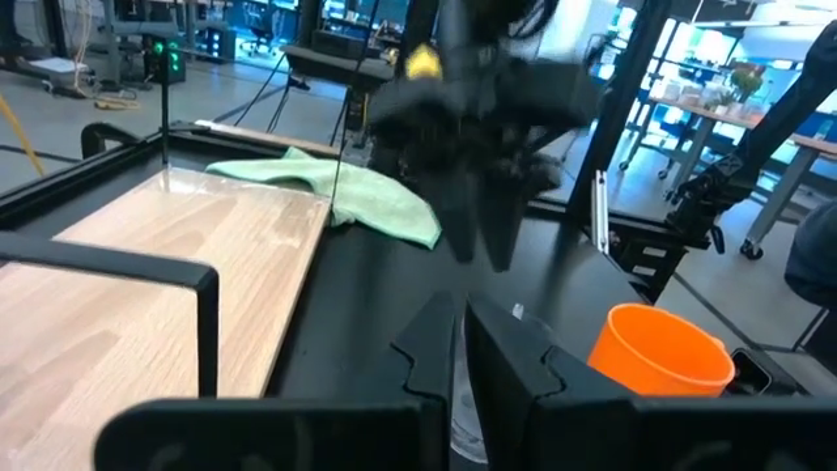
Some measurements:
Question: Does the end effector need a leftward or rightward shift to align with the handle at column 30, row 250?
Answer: left

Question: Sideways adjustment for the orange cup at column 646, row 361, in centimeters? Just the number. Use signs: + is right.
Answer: 13.8

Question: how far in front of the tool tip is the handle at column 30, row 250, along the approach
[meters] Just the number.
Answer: 0.006

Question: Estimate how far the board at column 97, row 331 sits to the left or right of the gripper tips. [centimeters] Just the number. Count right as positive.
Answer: -21.5

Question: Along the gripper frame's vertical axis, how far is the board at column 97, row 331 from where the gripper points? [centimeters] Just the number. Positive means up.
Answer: -8.9

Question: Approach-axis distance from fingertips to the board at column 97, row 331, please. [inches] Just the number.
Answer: 5.1

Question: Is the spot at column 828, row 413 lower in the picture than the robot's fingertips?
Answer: yes

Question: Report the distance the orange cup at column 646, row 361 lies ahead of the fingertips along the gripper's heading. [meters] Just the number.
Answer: 0.137

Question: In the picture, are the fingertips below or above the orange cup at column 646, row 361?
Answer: above

